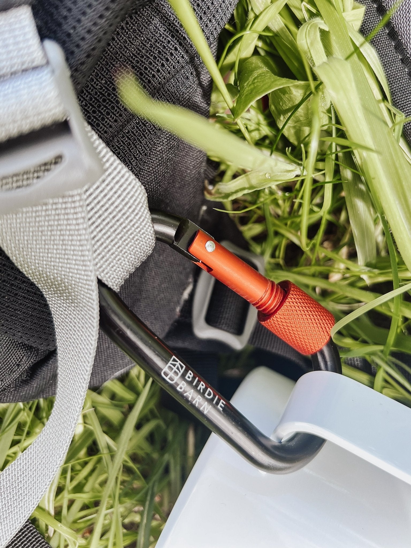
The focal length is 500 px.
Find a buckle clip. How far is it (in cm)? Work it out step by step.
Location: (205, 299)
Opposite edges: (214, 339), (236, 245)
Apparent size = √((236 − 214)² + (339 − 245)²) = 97 px
Physical size ≈ 3.2 cm
Depth = focal length × physical size ÷ apparent size = 500 × 3.2 ÷ 97 = 16.5 cm
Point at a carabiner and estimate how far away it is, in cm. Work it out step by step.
Location: (197, 384)
Opposite edges: (153, 213), (291, 470)
Apparent size = √((291 − 153)² + (470 − 213)²) = 292 px
Physical size ≈ 6.7 cm
Depth = focal length × physical size ÷ apparent size = 500 × 6.7 ÷ 292 = 11.5 cm
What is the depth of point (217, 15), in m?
0.105
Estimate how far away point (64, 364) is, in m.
0.102
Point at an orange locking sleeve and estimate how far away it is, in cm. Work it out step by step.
Location: (268, 297)
Opposite edges: (193, 241), (327, 342)
Apparent size = √((327 − 193)² + (342 − 241)²) = 168 px
Physical size ≈ 4.1 cm
Depth = focal length × physical size ÷ apparent size = 500 × 4.1 ÷ 168 = 12.2 cm
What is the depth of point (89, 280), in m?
0.092
